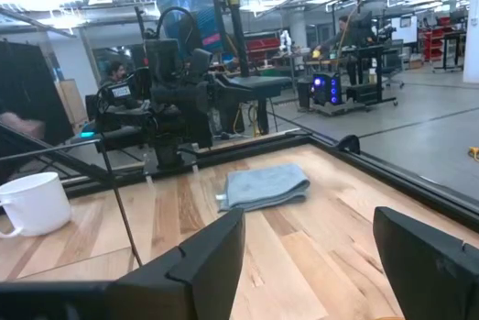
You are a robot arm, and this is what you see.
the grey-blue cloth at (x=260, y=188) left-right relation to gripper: left
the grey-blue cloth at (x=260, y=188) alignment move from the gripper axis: left 49 mm, then down 175 mm
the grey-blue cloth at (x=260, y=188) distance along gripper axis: 402 mm
